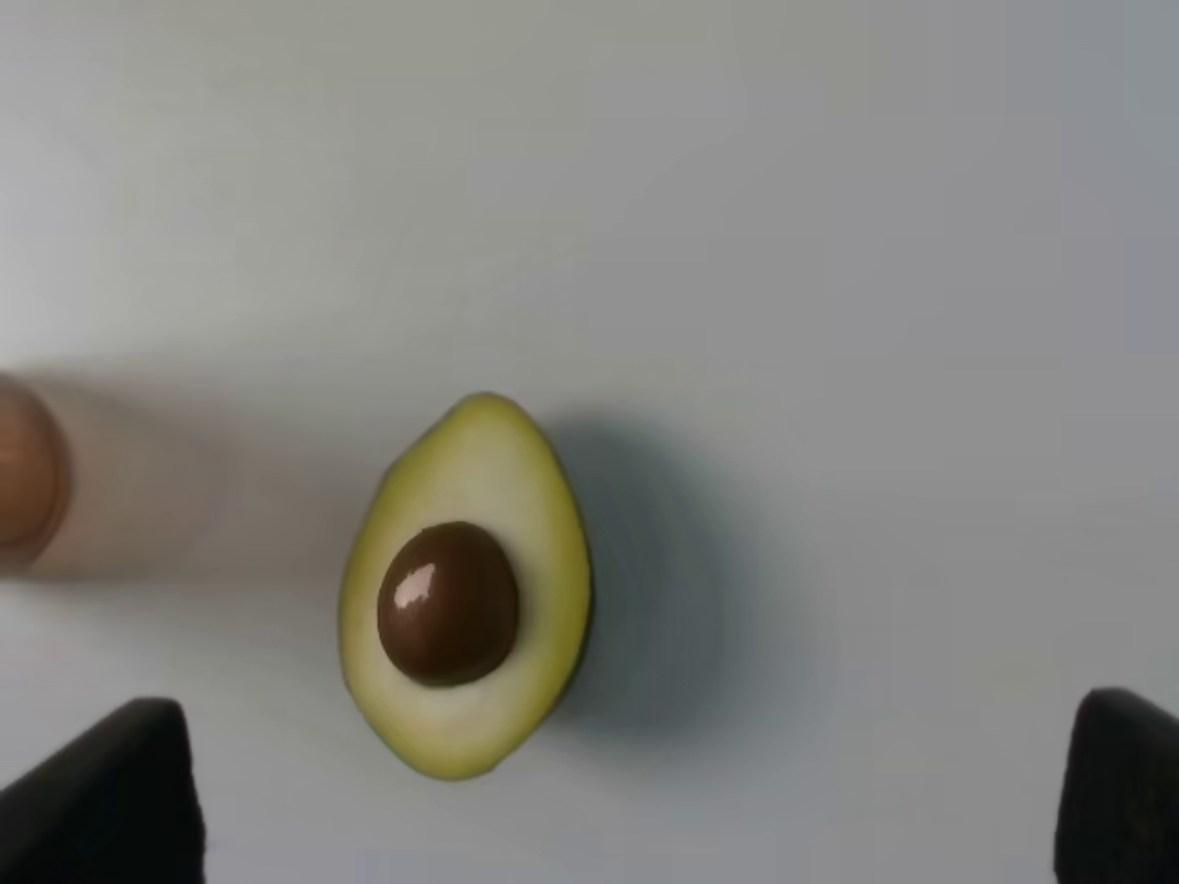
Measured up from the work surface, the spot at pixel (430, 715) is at 1.6 inches.
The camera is 11.9 inches above the work surface.
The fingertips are 7.3 inches off the work surface.
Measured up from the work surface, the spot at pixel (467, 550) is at 1.6 inches.
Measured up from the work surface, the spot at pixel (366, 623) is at 1.4 inches.
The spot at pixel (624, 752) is 0.0 inches above the work surface.
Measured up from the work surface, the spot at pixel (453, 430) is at 0.9 inches.
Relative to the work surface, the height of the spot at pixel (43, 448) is 0.9 inches.
